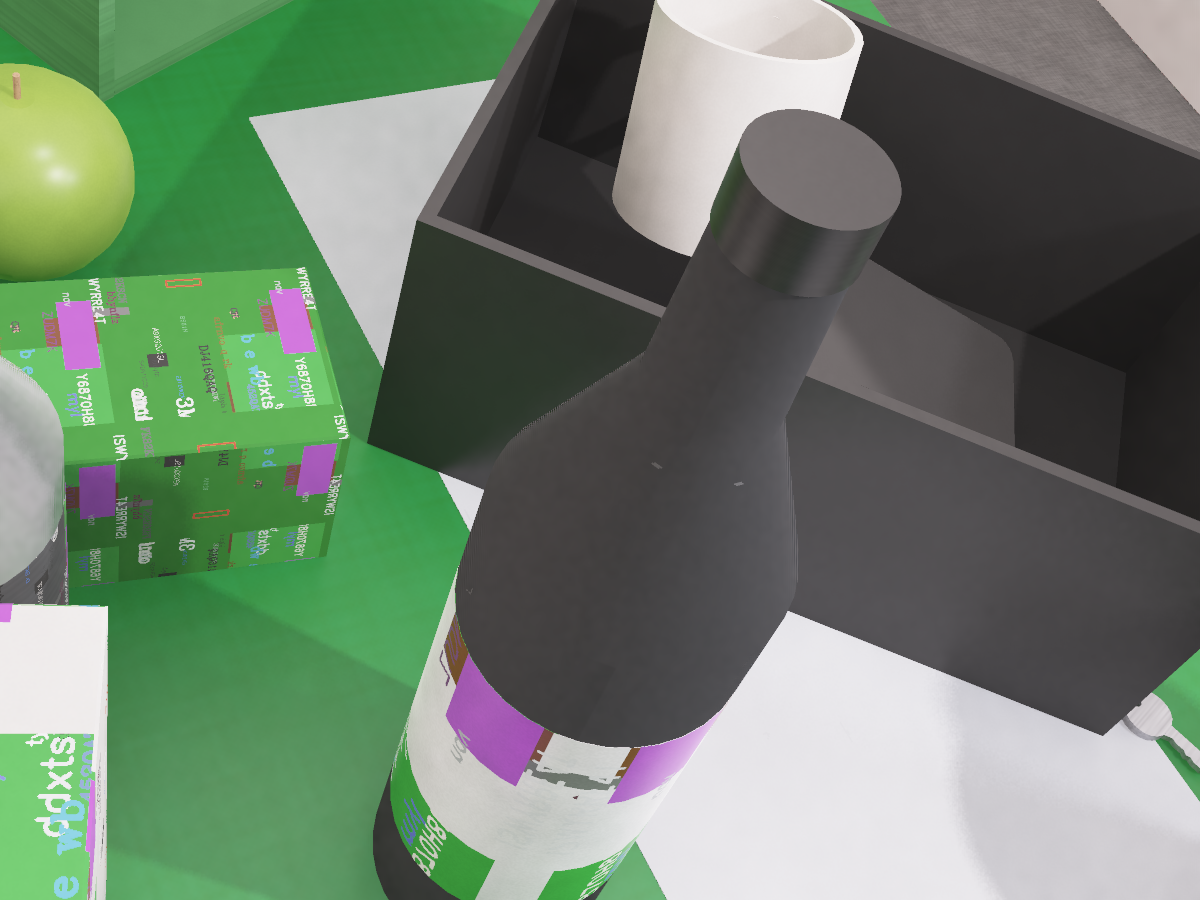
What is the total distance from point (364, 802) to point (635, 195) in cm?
23.1

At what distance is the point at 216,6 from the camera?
0.699 meters

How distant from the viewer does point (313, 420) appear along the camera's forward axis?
0.497 meters

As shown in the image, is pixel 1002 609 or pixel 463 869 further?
pixel 1002 609

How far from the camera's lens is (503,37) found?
749 mm

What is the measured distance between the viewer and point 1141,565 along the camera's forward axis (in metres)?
0.516

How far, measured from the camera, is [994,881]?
1.777ft

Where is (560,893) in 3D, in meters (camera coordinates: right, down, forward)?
(-0.011, 0.126, 0.442)

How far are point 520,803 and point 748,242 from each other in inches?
7.16

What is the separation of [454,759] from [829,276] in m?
0.186

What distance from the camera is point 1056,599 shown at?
540 millimetres

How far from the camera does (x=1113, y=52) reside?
209.0 centimetres

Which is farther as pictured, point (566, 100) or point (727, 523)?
point (566, 100)

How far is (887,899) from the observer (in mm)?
527

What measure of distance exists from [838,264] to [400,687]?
302mm

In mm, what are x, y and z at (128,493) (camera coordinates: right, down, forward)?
(-147, 14, 486)

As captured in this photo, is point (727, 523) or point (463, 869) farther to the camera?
point (463, 869)
